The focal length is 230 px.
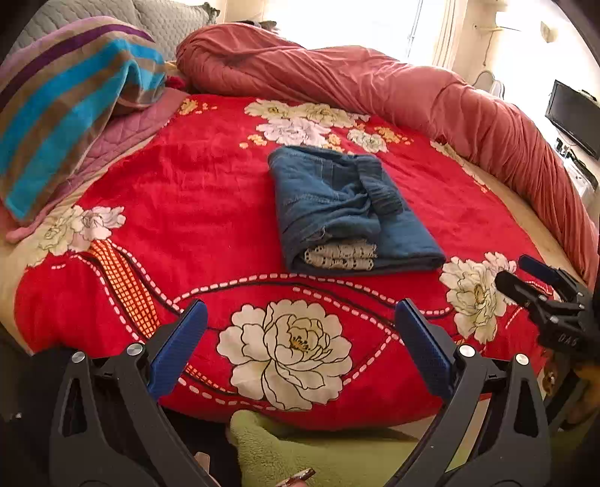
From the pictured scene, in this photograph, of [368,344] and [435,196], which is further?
[435,196]

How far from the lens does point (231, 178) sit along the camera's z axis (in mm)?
310

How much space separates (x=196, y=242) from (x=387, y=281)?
195mm

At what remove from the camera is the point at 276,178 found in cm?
24.8

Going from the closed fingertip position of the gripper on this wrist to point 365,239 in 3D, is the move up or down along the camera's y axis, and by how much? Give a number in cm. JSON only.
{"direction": "up", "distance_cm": 3.5}

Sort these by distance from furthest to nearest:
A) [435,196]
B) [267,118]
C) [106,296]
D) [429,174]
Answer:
[267,118] > [429,174] > [435,196] > [106,296]

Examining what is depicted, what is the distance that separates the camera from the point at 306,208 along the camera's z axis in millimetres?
204

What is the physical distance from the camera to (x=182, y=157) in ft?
1.070

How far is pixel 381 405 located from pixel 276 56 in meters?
0.864

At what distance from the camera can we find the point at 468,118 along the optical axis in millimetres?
572

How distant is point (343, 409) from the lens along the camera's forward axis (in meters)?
0.138

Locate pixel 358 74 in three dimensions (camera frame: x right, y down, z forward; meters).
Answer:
(0.190, -0.532, 0.594)

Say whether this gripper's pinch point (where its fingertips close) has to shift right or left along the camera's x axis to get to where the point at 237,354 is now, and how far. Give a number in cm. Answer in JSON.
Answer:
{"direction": "left", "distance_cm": 4.3}

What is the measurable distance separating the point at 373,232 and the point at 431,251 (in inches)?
3.11

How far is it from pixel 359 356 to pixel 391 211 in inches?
5.89

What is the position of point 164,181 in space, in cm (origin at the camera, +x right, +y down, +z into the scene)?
(-19.3, -8.2, 28.3)

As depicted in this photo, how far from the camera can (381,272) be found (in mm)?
219

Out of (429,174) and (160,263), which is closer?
(160,263)

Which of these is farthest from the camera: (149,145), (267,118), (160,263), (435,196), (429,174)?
(267,118)

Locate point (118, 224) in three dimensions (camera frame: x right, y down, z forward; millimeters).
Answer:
(-208, -17, 205)

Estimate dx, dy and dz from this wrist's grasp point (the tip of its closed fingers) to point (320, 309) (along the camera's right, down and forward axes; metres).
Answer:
(0.018, 0.024, 0.053)

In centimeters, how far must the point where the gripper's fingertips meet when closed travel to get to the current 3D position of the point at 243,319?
6.0

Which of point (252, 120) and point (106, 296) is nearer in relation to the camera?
point (106, 296)

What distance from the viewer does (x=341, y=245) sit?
0.206 meters

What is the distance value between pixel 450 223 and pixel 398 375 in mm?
273

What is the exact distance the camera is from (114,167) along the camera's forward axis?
0.874ft

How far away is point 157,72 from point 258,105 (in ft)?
1.046
